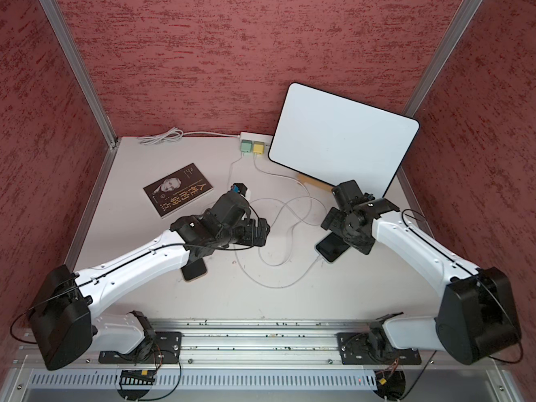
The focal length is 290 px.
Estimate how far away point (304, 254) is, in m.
0.920
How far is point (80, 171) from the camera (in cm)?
103.6
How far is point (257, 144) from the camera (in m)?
1.183
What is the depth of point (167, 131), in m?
1.206
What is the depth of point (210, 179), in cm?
109.4
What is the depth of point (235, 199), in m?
0.606
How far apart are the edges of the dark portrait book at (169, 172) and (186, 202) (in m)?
0.145
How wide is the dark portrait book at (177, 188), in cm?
20.3
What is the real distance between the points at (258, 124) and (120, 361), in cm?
89.8
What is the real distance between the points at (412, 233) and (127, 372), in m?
0.735
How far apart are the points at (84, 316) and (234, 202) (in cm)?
30.4
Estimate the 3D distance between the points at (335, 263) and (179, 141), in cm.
75.0
